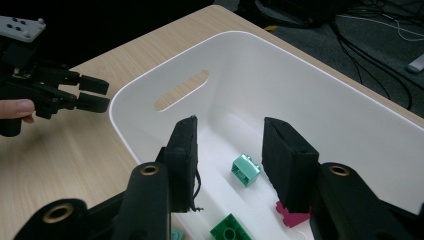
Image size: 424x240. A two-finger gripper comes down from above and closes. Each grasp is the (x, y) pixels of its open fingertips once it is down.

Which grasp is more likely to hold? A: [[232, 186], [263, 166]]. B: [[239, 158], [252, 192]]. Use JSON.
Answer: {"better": "A", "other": "blocked"}

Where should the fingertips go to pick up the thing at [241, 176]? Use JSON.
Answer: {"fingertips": [[228, 182], [261, 164]]}

